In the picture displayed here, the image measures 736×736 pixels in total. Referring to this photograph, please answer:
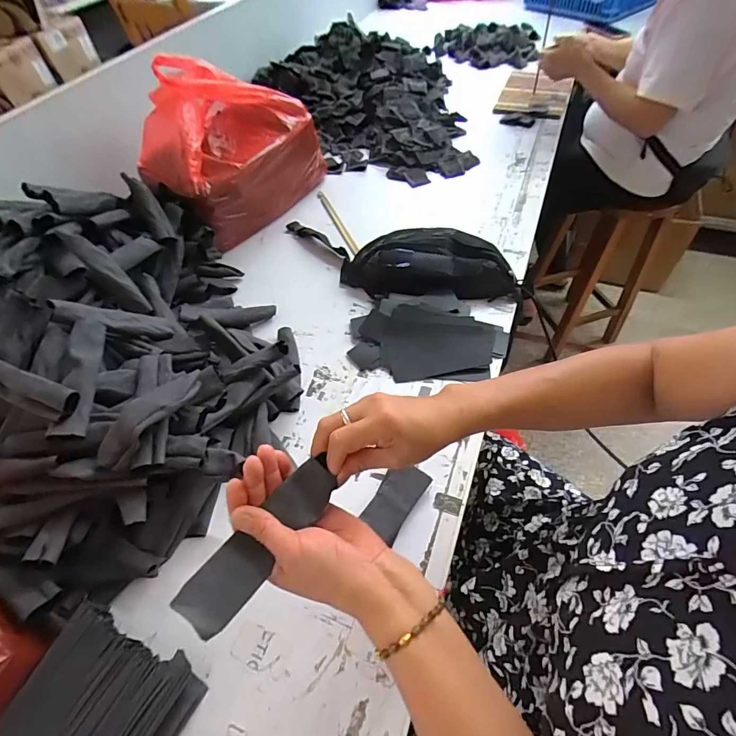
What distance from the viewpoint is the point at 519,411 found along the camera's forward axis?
0.394m

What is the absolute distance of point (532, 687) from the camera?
1.105 ft

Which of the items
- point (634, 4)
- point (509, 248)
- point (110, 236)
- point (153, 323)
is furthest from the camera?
point (634, 4)

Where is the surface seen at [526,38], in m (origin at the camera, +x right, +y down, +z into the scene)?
(0.535, -1.109, 1.408)

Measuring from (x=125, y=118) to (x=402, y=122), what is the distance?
0.655m

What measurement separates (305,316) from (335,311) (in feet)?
0.176

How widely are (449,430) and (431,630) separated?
0.500ft

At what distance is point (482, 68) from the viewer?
1336 mm

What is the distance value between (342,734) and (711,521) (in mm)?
370

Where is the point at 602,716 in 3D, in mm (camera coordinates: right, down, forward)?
(118, 176, 210)

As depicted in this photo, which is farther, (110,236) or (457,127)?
(457,127)

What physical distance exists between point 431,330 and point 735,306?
164.0 cm

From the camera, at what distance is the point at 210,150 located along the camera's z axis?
783 mm

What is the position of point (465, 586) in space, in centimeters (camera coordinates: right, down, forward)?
(10.8, 24.2, 46.2)

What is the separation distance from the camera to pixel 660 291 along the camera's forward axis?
1687 mm

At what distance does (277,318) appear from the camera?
72.1 centimetres

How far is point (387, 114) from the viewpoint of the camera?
3.497ft

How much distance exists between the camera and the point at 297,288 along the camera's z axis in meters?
0.766

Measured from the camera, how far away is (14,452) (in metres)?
0.440

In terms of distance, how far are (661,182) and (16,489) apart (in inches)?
53.54

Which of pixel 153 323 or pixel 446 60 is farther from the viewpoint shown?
pixel 446 60

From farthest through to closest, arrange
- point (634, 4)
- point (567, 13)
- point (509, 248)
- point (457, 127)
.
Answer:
point (634, 4) → point (567, 13) → point (457, 127) → point (509, 248)

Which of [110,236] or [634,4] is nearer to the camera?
[110,236]
